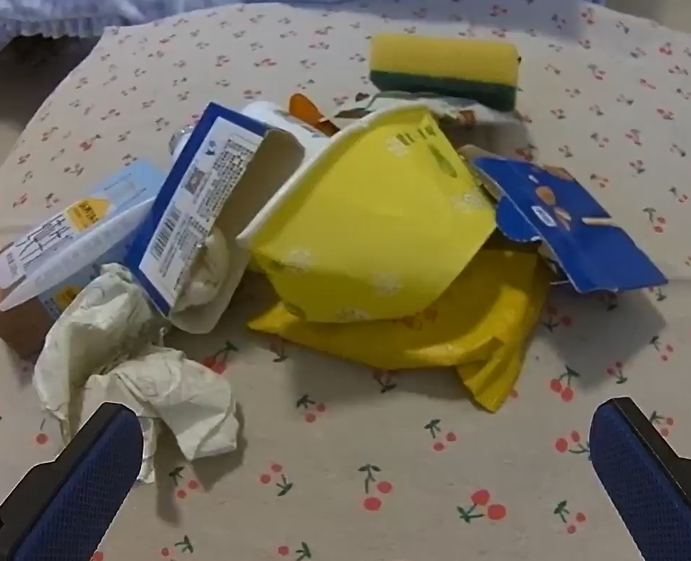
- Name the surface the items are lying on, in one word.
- Cloth
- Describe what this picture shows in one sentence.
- A pile of crumpled paper, opened boxes, yellow packaging and a sponge lies on a cherry-print cloth, with two gripper fingers at the bottom edge.
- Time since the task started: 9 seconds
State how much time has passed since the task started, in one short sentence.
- 9 seconds have passed since the task started.
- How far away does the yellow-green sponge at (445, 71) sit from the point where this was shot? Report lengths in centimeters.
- 28.0 cm
